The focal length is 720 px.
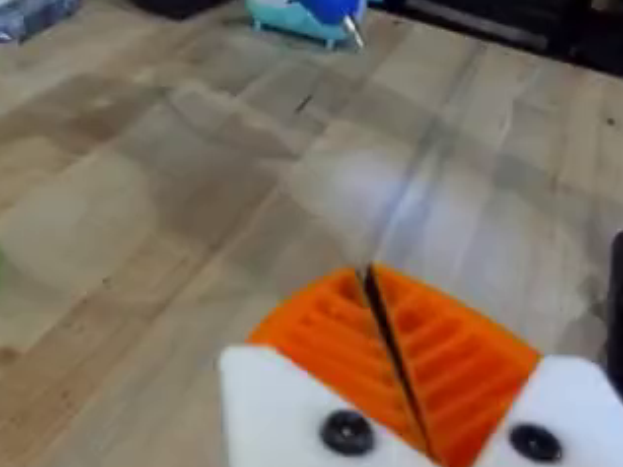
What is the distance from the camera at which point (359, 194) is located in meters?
0.57

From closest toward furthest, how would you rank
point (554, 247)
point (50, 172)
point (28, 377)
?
point (28, 377) < point (50, 172) < point (554, 247)

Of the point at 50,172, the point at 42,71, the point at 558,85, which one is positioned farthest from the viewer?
the point at 558,85

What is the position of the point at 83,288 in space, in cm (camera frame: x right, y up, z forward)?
(-13.4, -3.3, 41.0)

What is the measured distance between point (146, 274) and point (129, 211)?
0.221 feet

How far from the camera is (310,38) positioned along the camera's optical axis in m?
0.83

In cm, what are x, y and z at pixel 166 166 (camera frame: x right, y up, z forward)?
(-11.1, 5.1, 54.0)

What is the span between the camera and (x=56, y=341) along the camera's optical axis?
0.37 meters

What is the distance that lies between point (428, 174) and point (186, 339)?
0.30 meters

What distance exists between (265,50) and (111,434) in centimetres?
53.8

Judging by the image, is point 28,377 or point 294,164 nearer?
point 28,377

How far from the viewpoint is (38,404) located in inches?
13.12

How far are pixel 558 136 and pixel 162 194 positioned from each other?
410 mm

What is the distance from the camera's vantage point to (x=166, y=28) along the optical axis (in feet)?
2.54

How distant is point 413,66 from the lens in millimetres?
823

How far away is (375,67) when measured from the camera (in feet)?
2.61

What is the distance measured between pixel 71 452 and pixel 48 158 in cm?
26.7

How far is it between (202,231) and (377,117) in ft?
0.88

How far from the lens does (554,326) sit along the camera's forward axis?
0.48 m

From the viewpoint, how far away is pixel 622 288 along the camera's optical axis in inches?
20.24

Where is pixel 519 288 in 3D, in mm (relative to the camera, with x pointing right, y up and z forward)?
(137, -38, 511)

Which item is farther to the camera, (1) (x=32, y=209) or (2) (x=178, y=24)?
(2) (x=178, y=24)

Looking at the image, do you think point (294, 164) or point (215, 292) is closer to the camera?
point (215, 292)
